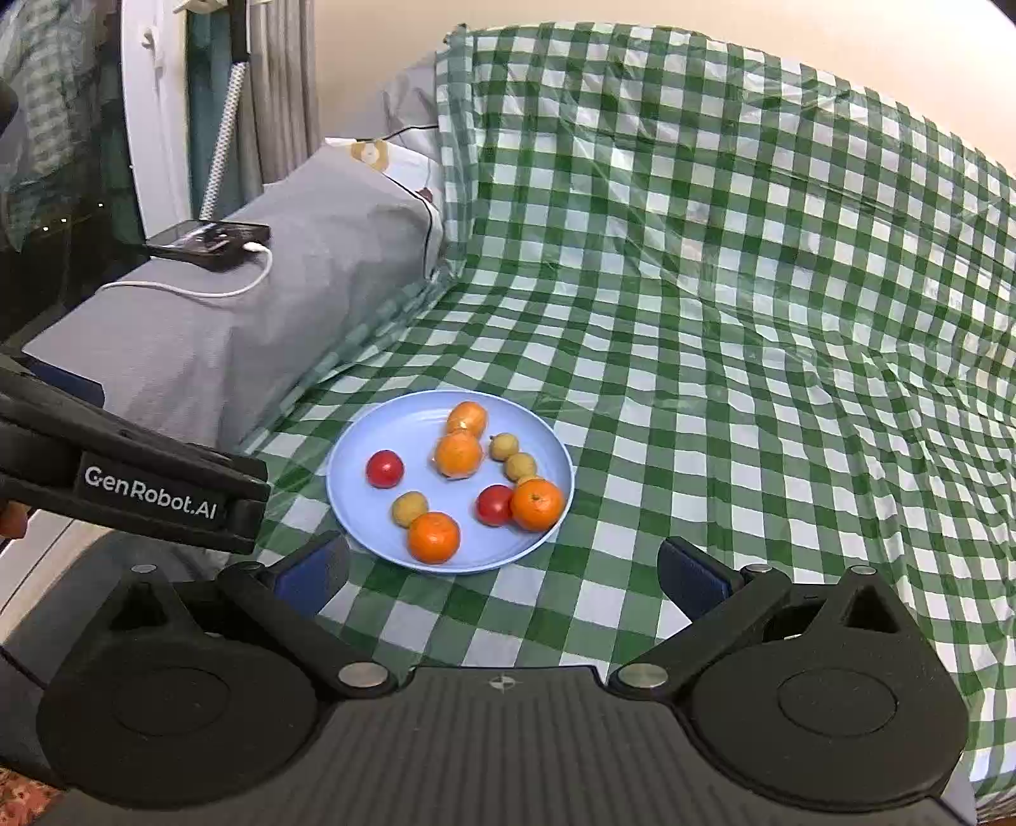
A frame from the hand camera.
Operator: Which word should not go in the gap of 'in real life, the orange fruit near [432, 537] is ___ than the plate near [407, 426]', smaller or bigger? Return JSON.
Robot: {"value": "bigger"}
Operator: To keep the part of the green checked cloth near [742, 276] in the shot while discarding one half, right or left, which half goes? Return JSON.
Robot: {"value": "left"}
